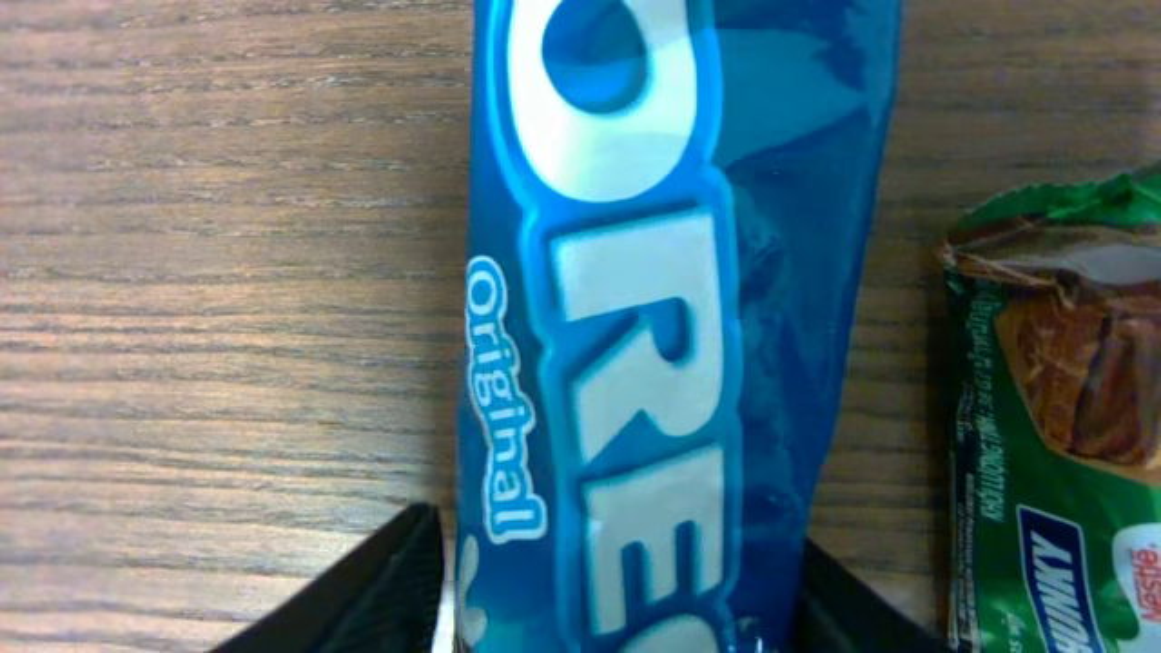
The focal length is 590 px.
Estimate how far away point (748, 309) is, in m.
0.060
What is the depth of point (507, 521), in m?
0.065
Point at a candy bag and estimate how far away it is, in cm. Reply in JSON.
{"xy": [679, 116], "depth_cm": 5.8}
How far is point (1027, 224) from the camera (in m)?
0.075
